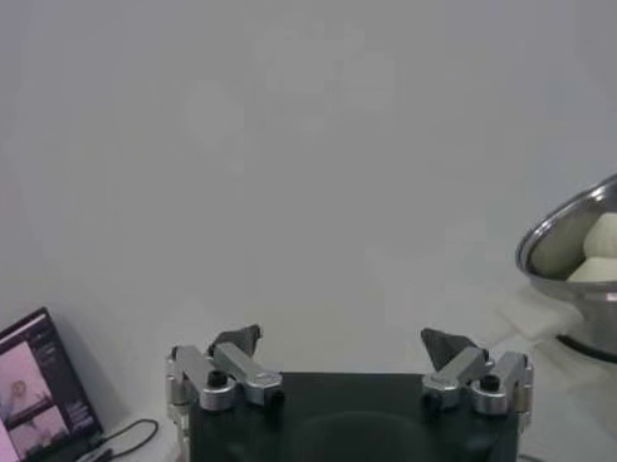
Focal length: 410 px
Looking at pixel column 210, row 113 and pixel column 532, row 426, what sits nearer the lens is pixel column 532, row 426.
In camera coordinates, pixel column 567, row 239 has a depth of 475 mm.
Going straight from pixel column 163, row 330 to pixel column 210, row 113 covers 405 mm.
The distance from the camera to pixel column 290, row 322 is 742 mm.
